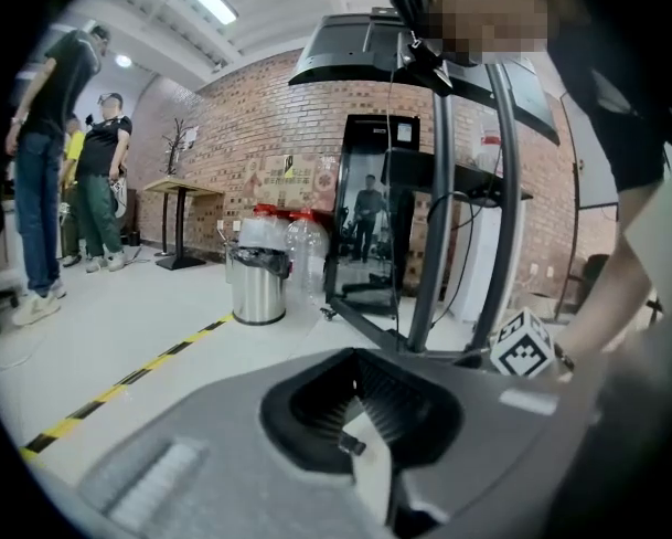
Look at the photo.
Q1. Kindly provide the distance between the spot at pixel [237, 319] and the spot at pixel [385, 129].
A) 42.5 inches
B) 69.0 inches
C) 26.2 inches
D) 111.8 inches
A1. A

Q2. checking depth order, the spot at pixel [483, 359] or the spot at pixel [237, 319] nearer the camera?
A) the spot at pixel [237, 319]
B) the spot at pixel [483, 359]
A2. B

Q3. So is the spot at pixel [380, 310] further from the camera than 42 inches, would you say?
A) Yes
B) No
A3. B

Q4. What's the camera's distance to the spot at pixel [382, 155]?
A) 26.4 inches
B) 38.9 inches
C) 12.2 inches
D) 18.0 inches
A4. A

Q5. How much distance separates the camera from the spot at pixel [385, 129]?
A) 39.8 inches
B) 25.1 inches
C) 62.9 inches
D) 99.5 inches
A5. B

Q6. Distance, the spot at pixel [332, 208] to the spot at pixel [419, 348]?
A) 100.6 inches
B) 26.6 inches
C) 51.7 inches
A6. B

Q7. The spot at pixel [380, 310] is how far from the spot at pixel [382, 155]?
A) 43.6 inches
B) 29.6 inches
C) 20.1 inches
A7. B

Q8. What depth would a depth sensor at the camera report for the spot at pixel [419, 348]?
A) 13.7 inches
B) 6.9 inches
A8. A

